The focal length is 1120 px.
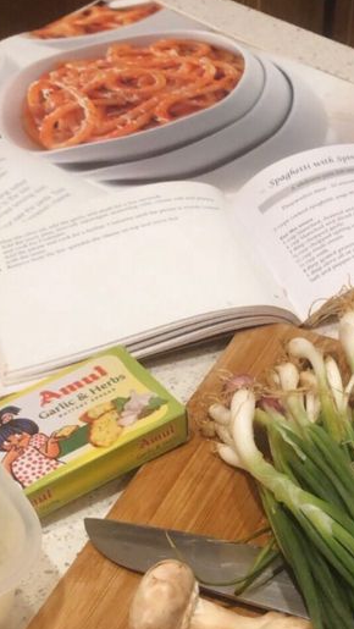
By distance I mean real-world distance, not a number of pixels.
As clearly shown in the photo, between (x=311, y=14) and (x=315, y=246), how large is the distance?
95 centimetres

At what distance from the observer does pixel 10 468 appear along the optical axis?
852 mm

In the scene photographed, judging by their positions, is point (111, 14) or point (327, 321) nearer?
point (327, 321)

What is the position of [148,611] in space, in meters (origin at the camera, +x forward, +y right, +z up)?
(0.72, -0.02, -0.20)

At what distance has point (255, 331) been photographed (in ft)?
3.31

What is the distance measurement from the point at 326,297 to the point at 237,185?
7.9 inches

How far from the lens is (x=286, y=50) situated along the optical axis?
146cm

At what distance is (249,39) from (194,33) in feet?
0.34

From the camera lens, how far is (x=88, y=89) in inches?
51.8

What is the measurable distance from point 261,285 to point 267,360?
0.09 meters

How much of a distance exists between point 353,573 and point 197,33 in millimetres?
855

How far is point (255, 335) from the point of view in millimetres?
1004

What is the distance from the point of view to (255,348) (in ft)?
3.26

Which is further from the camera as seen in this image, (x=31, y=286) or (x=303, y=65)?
(x=303, y=65)

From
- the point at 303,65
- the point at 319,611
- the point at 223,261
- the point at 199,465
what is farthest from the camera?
the point at 303,65

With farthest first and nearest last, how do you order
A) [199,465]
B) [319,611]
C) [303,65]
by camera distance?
[303,65], [199,465], [319,611]

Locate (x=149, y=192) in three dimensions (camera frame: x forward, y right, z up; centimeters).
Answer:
(115, -3, 12)

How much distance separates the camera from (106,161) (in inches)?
48.1

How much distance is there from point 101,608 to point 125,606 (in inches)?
0.7

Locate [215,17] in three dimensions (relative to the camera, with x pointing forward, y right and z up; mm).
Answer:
(1536, 50, 383)

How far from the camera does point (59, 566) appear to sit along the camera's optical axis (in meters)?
0.84

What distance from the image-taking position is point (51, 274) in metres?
1.05
